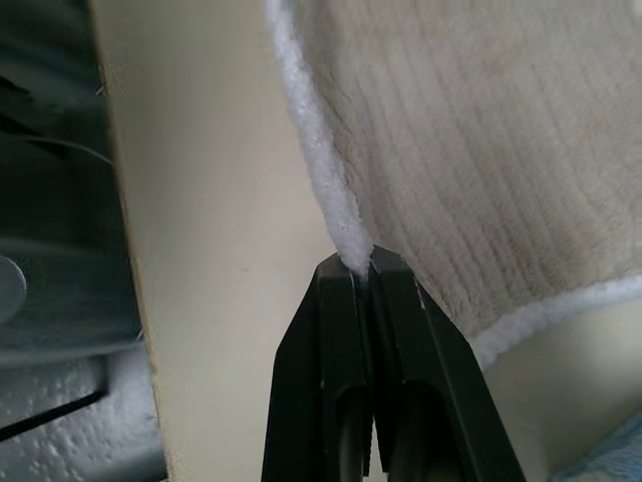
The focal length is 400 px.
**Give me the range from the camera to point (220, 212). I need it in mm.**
153 mm

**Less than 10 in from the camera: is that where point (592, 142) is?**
yes

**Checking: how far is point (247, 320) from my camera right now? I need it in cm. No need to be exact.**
15 cm

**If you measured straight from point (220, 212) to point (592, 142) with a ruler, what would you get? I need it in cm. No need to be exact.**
13 cm

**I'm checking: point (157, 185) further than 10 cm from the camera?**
yes

